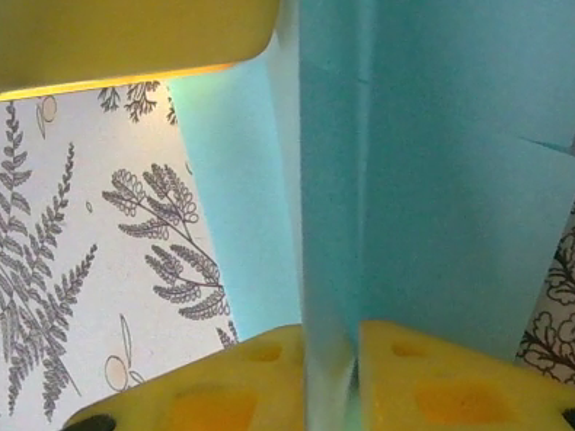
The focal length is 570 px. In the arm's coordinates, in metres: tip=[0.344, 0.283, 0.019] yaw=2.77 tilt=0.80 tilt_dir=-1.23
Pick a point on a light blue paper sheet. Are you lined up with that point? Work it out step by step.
Light blue paper sheet: pixel (486, 5)
Spot straight below the gripper: (337, 350)
Gap right in the picture ≈ 0.027 m
Gap up in the picture ≈ 0.054 m
Picture right, in the arm's axes = (cos(yaw), sin(yaw)) = (cos(2.77), sin(2.77)) = (-0.932, 0.363)
Picture up, in the arm's axes = (-sin(yaw), cos(yaw)) = (-0.363, -0.932)
Move = gap right × picture right + gap up × picture up = 0.027 × (-0.932, 0.363) + 0.054 × (-0.363, -0.932) = (-0.045, -0.041) m
Goal = tip + move = (0.344, 0.283) + (-0.045, -0.041) = (0.299, 0.242) m
Length of the move = √((-0.045)² + (-0.041)²) = 0.061 m
Lined up (within 0.02 m)? 0.061 ≥ 0.02, so no
